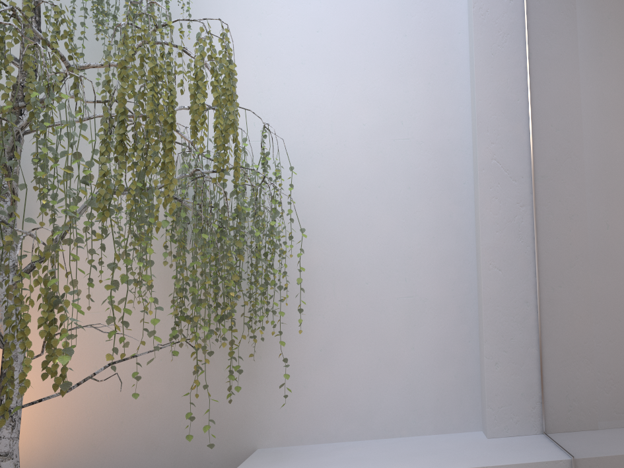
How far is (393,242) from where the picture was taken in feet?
9.93

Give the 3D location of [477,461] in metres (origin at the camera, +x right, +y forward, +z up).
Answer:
(0.70, 2.24, -0.97)

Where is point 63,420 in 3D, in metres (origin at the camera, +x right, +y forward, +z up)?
(-1.17, 3.16, -0.93)

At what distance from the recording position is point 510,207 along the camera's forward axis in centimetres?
277

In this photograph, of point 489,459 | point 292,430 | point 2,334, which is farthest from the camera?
point 292,430

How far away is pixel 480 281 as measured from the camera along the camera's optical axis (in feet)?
9.17

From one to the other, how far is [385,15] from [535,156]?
122cm

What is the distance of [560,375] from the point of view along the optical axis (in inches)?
88.8

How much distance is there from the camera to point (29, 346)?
177 cm

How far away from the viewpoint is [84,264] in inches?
129

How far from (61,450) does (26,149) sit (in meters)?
1.54

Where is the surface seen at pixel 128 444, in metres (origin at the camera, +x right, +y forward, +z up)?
(-0.86, 3.09, -1.06)

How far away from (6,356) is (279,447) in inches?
61.4

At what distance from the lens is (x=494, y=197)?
9.15ft

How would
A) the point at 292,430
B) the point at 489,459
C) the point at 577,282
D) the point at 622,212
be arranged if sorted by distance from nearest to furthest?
the point at 622,212, the point at 577,282, the point at 489,459, the point at 292,430

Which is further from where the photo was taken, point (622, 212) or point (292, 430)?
point (292, 430)

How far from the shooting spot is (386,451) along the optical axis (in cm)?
261

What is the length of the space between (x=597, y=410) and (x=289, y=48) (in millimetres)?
2500

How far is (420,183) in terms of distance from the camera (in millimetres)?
3053

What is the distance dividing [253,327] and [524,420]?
58.7 inches

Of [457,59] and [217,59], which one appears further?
[457,59]

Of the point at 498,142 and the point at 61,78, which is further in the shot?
the point at 498,142

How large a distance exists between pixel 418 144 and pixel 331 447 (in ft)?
5.46
